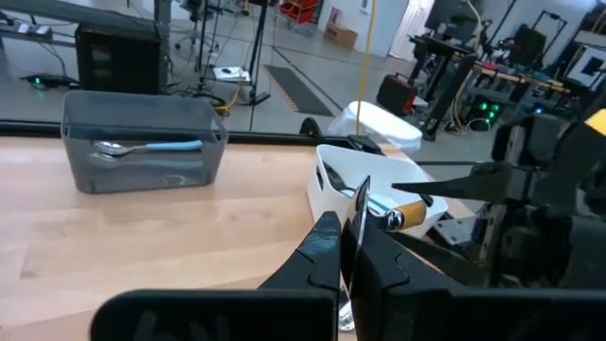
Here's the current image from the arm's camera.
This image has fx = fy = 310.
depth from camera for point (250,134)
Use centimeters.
Point (250,134) sits 61.2cm from the camera.
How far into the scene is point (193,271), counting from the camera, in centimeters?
Along the camera's viewing axis, point (193,271) is 33.7cm out.
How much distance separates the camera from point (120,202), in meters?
Point (120,202) appears at a camera distance of 0.389m.
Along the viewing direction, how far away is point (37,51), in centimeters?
The camera is separated from point (37,51) by 253.7cm.
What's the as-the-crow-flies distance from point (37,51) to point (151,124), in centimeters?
From point (37,51) to point (151,124) it is 299.3cm.
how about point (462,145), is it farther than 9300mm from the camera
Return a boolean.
False
